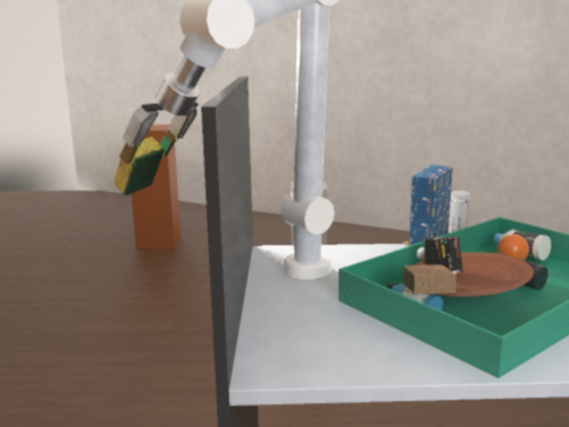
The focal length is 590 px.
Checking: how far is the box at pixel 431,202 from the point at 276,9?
Approximately 0.63 m.
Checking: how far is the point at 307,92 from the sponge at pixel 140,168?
Approximately 0.41 m.
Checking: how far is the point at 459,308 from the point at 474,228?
Approximately 0.37 m.
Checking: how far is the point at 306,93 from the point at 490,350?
Approximately 0.66 m.
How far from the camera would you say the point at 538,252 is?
Its depth is about 1.45 m.
